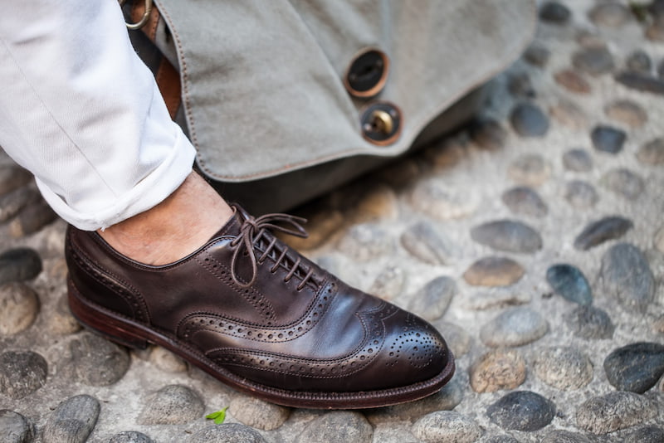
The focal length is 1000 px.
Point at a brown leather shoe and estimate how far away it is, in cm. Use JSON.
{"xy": [261, 320], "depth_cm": 74.6}
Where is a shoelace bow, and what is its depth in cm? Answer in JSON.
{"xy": [256, 234], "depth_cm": 75.1}
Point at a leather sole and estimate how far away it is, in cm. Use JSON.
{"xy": [260, 391], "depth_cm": 75.3}
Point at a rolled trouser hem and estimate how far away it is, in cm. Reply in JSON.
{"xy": [134, 195], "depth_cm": 69.5}
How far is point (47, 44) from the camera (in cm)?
64.9
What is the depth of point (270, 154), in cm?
83.1
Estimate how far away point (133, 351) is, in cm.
81.1
